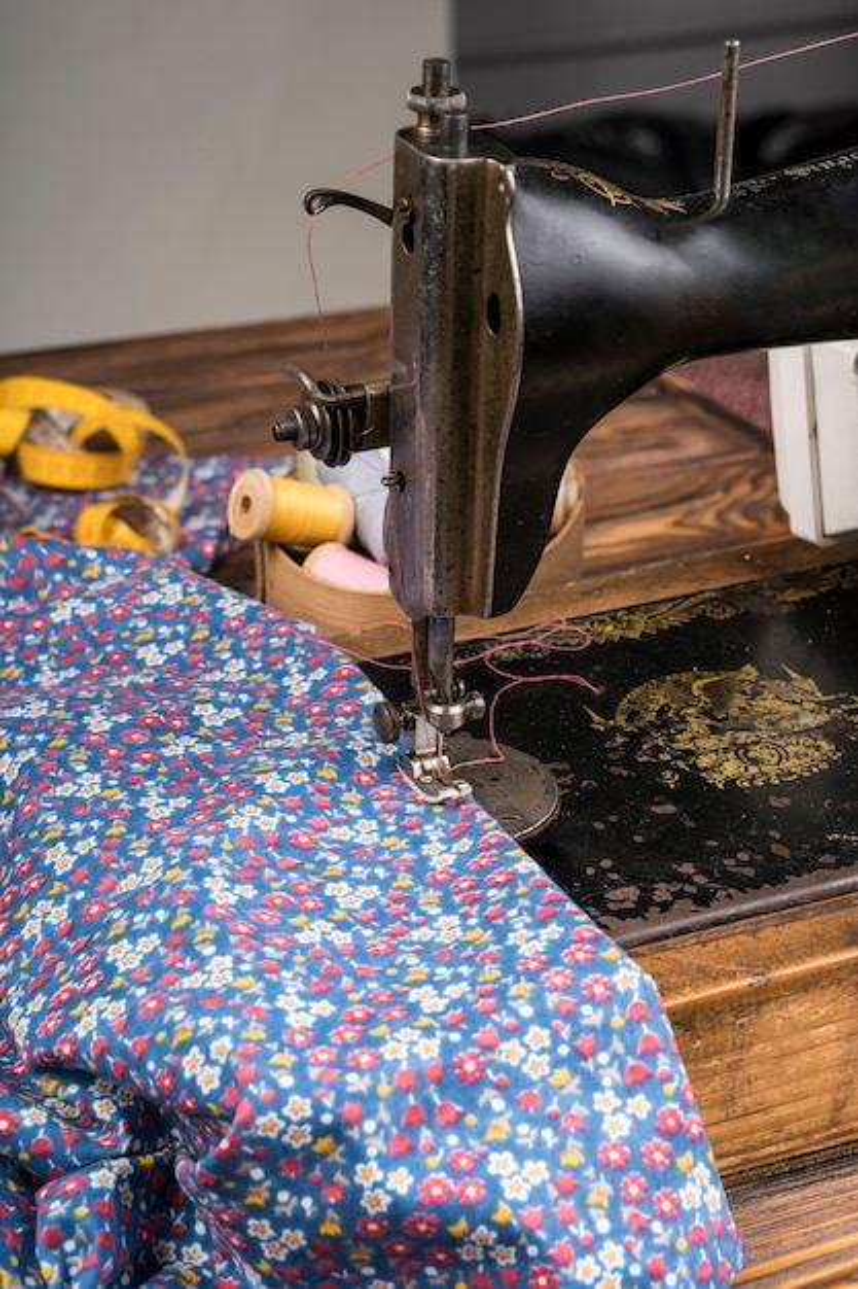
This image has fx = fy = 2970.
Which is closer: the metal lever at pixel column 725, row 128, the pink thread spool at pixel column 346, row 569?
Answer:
The metal lever
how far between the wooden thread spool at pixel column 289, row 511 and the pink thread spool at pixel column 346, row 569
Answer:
Approx. 0.03 meters
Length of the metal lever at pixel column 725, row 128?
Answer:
Approx. 0.05 meters
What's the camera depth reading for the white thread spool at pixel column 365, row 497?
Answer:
Approx. 1.08 meters
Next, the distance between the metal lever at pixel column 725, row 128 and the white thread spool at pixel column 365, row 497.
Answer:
Approx. 0.28 meters
